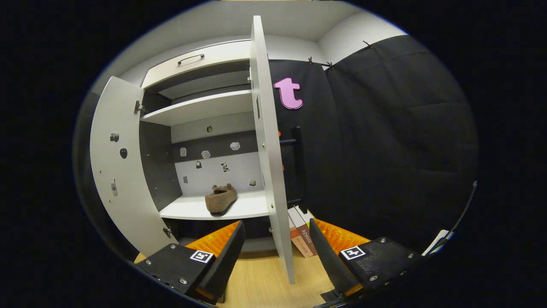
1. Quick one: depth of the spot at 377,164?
Approximately 71.8 cm.
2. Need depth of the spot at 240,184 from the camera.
70.9 cm, roughly.
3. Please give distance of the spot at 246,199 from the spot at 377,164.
My estimate is 84.0 cm.
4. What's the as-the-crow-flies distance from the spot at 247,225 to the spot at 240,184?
Roughly 26.4 cm in a straight line.
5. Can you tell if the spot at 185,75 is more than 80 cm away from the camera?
no
